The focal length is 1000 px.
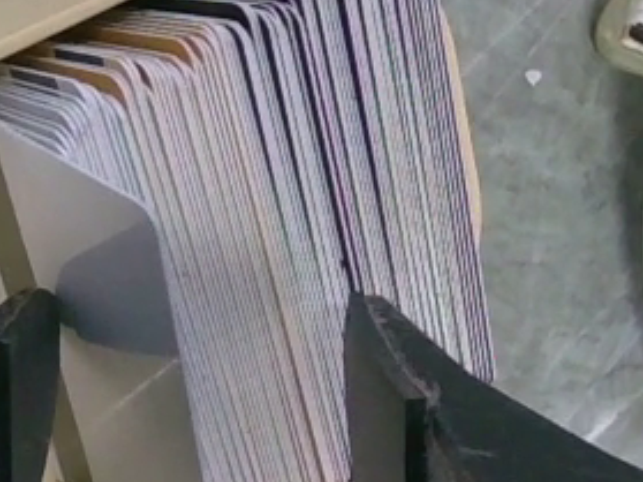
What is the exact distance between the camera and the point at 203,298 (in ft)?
0.445

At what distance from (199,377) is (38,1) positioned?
0.193ft

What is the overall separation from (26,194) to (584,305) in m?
0.214

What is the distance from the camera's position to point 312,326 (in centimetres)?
15.1

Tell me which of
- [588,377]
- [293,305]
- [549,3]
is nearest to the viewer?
[293,305]

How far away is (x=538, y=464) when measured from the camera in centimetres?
8.1

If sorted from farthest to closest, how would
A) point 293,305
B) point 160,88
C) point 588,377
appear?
point 588,377
point 293,305
point 160,88

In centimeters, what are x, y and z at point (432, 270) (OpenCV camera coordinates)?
(1.8, 0.5, 16.7)

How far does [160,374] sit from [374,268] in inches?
1.51

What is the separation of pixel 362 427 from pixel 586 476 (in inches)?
1.90

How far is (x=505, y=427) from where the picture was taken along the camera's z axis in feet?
0.303

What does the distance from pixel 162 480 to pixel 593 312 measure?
0.198m

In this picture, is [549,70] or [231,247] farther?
[549,70]

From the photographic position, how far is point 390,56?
0.493 ft

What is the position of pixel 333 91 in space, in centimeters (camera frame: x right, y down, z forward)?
(0.1, -2.2, 14.3)

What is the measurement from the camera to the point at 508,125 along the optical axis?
26.7 cm

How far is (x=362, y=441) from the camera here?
124 millimetres

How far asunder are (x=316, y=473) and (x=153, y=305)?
43 millimetres

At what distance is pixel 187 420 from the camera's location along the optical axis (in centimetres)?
13.9

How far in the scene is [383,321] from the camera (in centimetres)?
12.7

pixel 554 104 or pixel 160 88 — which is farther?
pixel 554 104

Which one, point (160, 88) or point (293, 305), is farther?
point (293, 305)

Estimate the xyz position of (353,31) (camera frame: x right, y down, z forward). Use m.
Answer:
(0.004, -0.030, 0.144)
